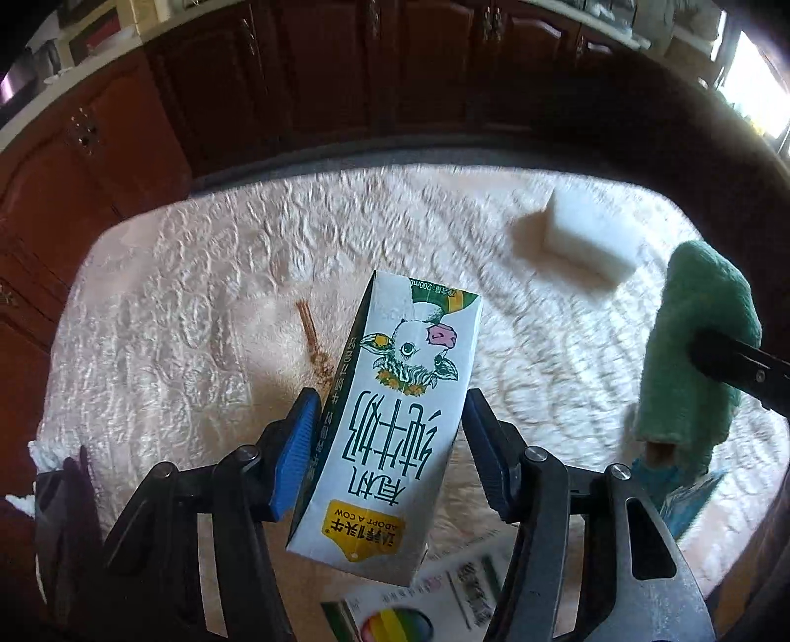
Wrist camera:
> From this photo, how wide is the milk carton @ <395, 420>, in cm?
4.6
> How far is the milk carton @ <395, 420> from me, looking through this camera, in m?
0.097
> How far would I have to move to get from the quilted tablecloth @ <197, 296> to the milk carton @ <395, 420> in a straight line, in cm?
18.9
